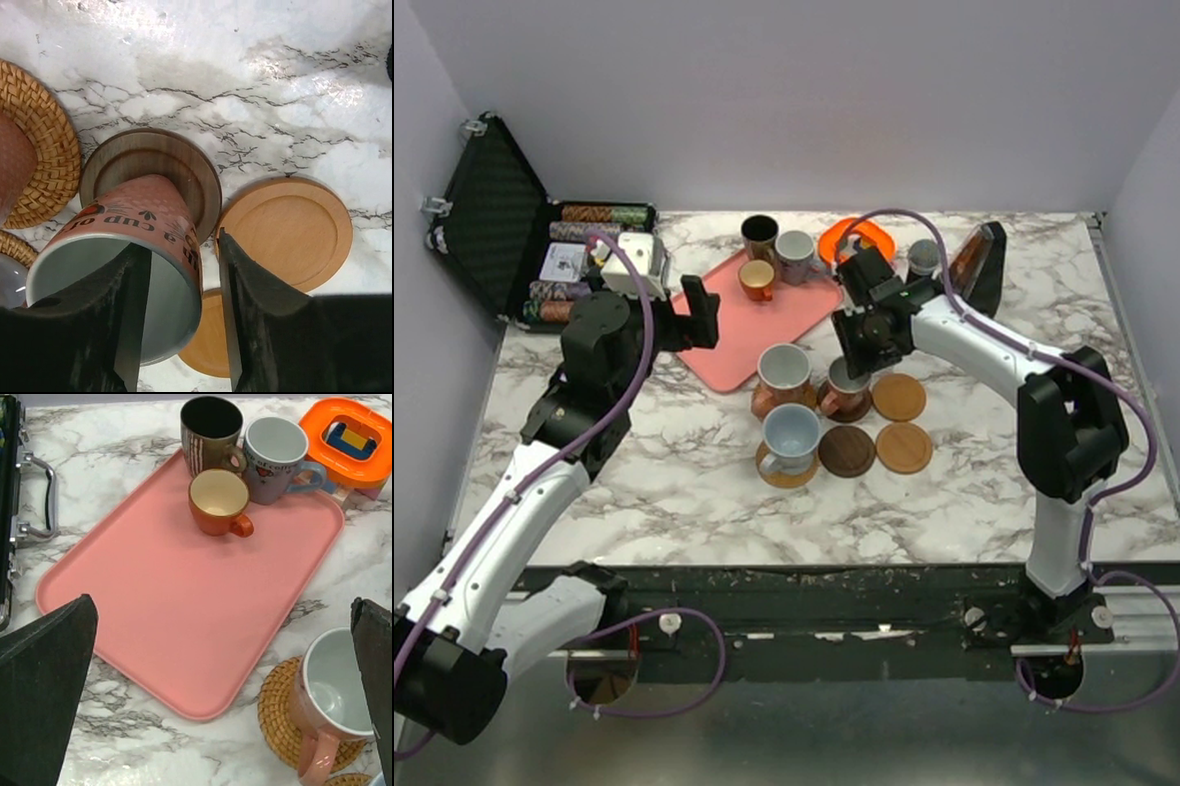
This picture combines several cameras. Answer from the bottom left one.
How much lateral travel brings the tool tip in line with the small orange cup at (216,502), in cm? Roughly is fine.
left: 2

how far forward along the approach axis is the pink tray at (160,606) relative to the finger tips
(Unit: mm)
169

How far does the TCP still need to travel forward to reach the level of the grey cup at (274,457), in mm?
313

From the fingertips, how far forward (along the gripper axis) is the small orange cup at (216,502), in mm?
259

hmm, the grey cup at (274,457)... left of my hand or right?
right

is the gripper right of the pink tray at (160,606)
yes

